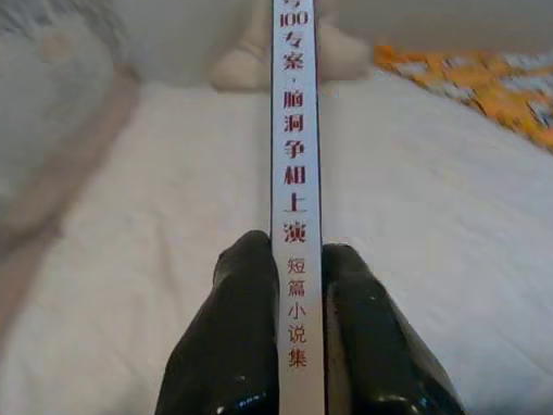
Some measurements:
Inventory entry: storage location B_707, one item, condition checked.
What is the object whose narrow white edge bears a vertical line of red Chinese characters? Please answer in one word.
Book
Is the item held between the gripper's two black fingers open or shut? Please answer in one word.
Shut
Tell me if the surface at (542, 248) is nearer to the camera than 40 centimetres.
No
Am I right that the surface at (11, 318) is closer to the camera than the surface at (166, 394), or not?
No
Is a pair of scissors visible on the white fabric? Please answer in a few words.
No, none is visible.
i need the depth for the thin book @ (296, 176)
The depth is 9.4 centimetres.
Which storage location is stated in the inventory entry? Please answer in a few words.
B_707
